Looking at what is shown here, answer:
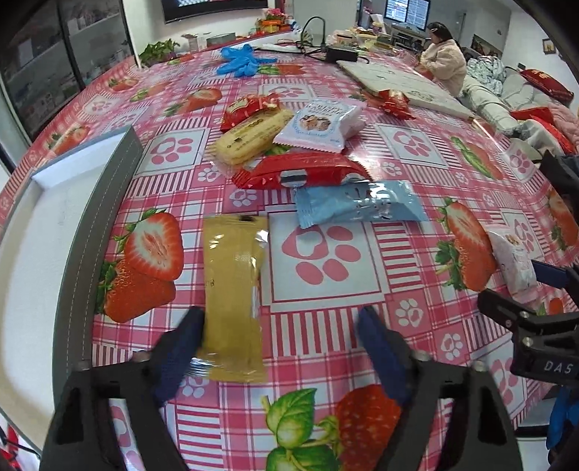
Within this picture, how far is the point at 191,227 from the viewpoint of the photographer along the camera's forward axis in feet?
0.462

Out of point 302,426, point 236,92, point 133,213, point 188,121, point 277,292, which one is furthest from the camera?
point 236,92

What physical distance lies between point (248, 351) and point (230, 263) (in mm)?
45

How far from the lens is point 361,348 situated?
10.4 cm

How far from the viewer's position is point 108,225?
131 millimetres

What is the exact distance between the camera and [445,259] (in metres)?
0.133

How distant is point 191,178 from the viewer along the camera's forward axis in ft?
0.543

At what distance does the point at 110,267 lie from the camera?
0.399 ft

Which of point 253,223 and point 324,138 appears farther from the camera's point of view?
point 324,138

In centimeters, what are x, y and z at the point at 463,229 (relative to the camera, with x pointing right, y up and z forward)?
(14.4, 0.8, 14.9)

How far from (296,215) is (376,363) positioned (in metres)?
0.100

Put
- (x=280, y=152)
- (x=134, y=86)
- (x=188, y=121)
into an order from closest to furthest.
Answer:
(x=280, y=152)
(x=188, y=121)
(x=134, y=86)

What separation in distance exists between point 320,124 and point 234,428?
0.199 metres

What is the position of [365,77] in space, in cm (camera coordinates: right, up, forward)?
(12.7, 26.2, 29.6)

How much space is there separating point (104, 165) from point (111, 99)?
309mm

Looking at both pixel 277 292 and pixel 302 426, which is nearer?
pixel 302 426

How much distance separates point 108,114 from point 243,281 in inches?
16.60

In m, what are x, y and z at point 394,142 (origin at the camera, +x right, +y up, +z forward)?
(0.107, 0.095, 0.201)

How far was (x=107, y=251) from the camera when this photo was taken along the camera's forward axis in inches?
5.03

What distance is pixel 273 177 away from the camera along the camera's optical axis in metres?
0.137

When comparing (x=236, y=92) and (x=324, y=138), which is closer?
(x=324, y=138)

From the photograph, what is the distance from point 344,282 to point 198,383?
0.096 meters

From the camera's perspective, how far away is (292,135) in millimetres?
163
